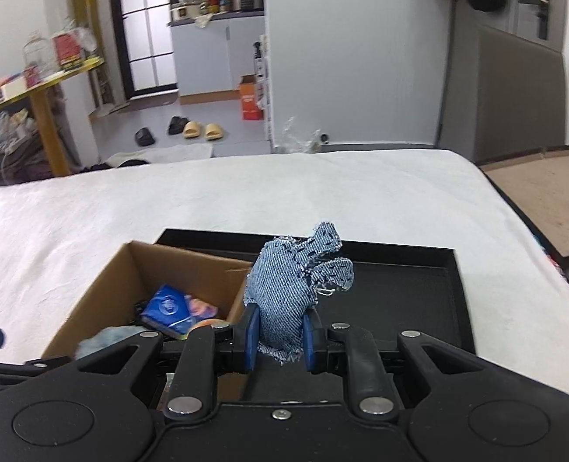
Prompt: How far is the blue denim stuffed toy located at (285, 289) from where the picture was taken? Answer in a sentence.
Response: It's 12.7 cm away.

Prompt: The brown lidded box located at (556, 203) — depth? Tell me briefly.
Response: 49.4 cm from the camera.

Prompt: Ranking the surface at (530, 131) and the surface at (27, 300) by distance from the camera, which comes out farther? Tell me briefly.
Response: Probably the surface at (530, 131).

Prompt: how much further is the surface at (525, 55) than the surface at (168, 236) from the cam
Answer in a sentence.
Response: The surface at (525, 55) sits 13.8 cm further back.

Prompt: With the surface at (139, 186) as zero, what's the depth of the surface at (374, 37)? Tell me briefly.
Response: About 64.0 cm further away.

